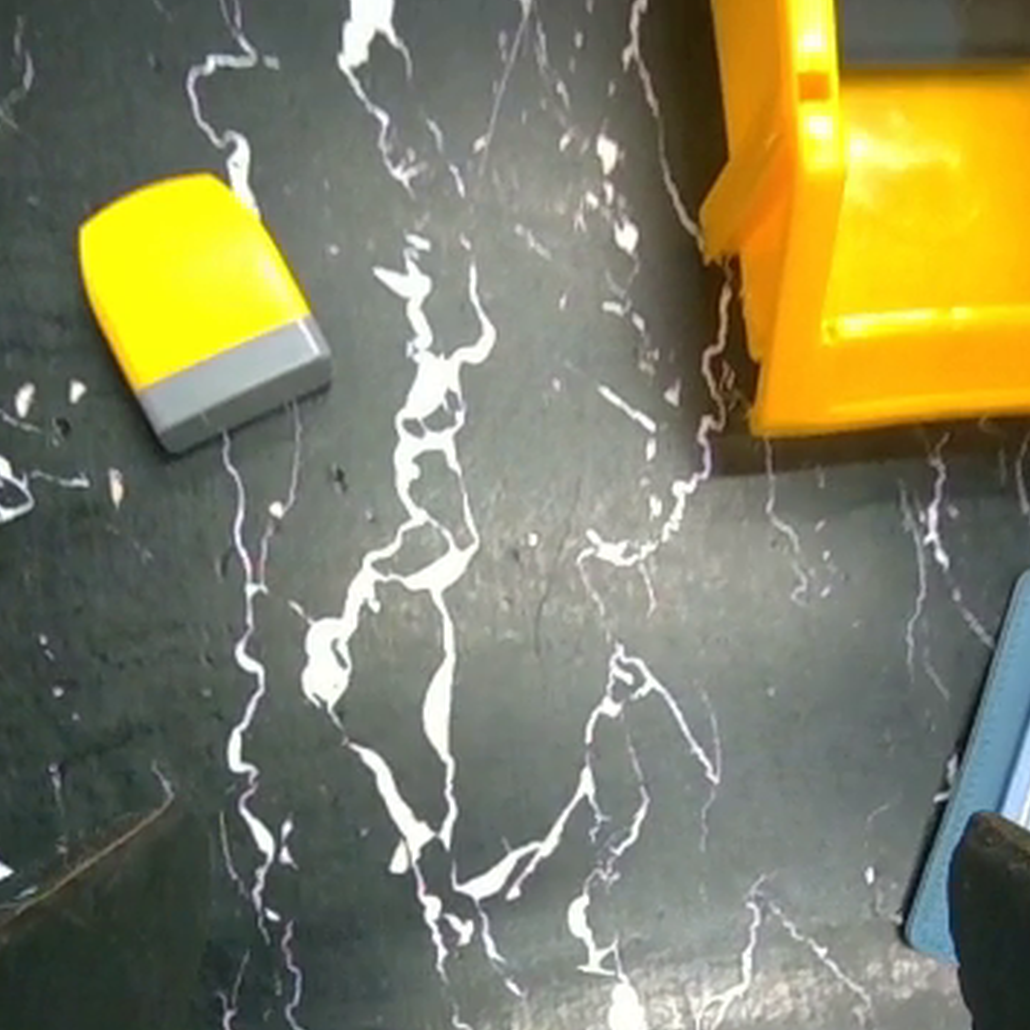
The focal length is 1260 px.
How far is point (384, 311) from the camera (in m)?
0.305
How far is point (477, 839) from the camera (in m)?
0.300
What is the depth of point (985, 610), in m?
0.327
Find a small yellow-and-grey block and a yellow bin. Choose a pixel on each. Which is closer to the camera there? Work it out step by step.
Small yellow-and-grey block: pixel (198, 303), depth ≈ 27.5 cm
Yellow bin: pixel (1008, 230), depth ≈ 33.3 cm
Comparison: 27.5 < 33.3
Closer to the camera: small yellow-and-grey block
